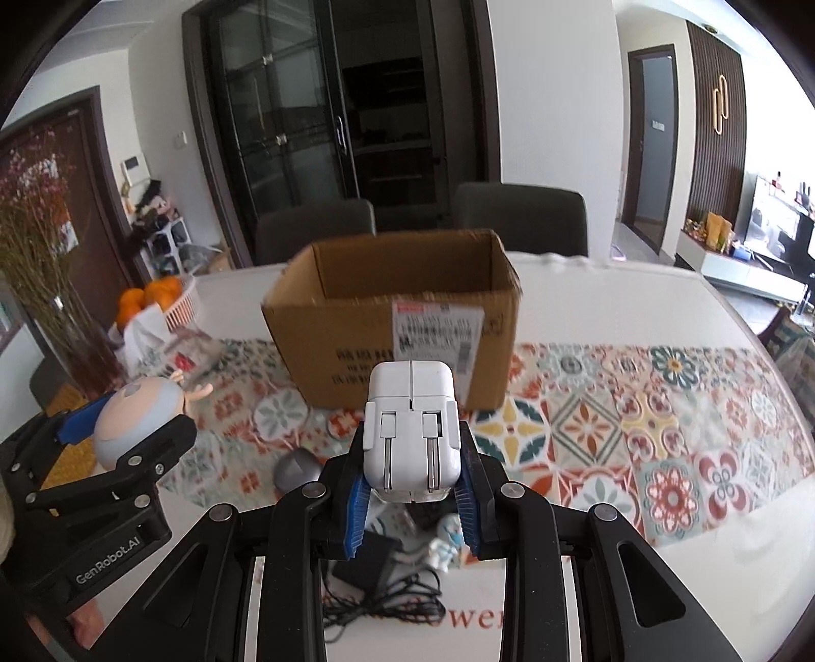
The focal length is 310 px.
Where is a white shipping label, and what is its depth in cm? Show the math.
Location: (428, 332)
Endpoints: (393, 349), (476, 356)
Size in pixels = sqrt((476 - 393)**2 + (356 - 349)**2) = 83 px
Physical size ~ 7.8 cm
Depth = focal length * physical size / size in pixels = 310 * 7.8 / 83 = 29.1 cm
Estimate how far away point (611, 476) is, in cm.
25.8
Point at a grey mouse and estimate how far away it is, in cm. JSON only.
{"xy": [298, 467], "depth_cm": 28.1}
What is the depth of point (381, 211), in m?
3.170
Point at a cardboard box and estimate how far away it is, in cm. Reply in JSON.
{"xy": [366, 309], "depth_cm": 26.2}
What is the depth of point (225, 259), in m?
1.653
